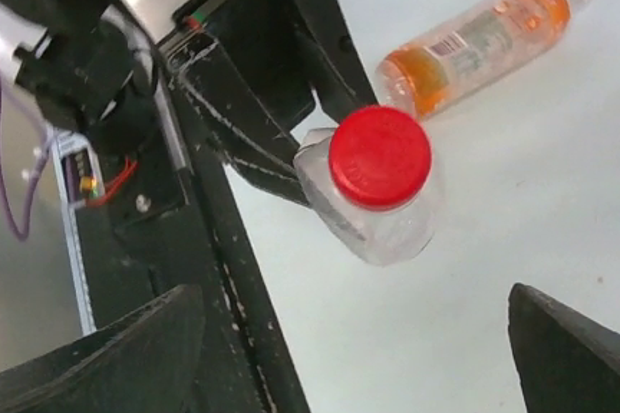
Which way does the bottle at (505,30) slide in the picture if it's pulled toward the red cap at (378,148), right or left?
left
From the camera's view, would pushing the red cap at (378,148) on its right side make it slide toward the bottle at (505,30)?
no
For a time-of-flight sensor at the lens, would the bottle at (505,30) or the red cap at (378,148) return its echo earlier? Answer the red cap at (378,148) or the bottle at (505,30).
the red cap
